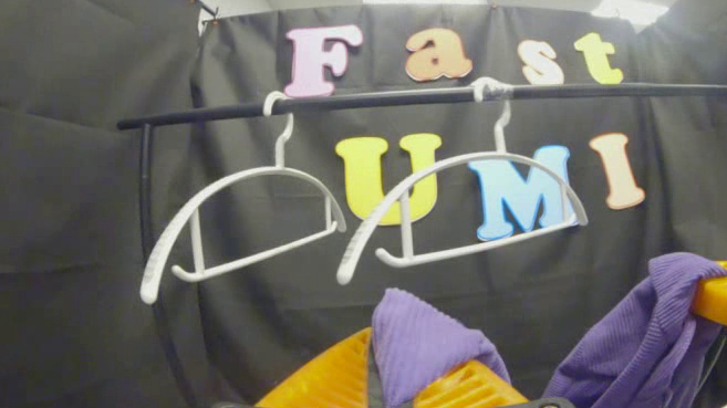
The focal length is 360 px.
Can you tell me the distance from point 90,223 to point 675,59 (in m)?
1.998

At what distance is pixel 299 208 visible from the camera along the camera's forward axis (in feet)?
3.446

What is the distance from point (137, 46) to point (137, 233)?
69.3 centimetres

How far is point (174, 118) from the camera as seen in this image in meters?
0.407

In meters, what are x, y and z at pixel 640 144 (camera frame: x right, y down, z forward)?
(0.884, -0.169, 0.866)

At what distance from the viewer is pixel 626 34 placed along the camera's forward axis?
0.874 meters

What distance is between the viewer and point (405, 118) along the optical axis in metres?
1.034

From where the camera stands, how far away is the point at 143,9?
893 millimetres

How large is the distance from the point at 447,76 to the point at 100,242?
123.6 centimetres

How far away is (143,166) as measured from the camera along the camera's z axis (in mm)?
440

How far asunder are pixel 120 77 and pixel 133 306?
784 mm

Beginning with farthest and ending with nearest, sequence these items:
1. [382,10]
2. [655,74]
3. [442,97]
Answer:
[382,10], [655,74], [442,97]

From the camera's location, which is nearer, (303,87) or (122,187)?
(122,187)

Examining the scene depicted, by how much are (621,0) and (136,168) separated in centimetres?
356.9

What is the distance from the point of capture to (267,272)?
1018 millimetres

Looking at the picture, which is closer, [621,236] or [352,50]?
[621,236]

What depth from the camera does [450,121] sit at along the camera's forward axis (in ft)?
3.318

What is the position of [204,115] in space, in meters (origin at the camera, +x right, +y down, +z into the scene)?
(-0.201, -0.117, 0.398)

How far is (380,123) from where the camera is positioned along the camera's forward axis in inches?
41.11

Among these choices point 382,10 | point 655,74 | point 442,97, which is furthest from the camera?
point 382,10

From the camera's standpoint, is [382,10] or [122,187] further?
[382,10]

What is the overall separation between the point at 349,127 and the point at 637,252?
3.476 ft

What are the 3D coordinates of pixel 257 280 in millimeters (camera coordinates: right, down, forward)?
(-317, 271, 1019)
